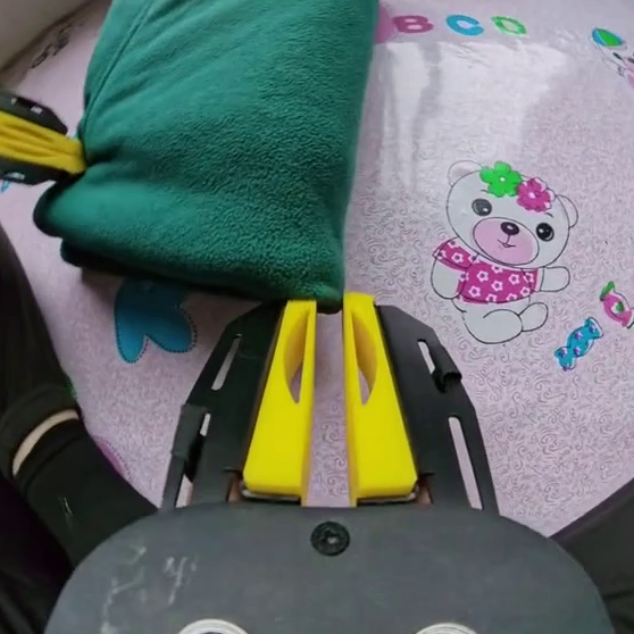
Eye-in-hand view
(1) Camera-to-point at (453, 264) range in centimetres?
Solution: 20.5
(2) What's the z-distance of the point at (413, 263) from the camera in centimetres?
Solution: 21.2
(3) I'd like the distance from the camera to the point at (141, 506). Give it in centimetres.
Solution: 20.8
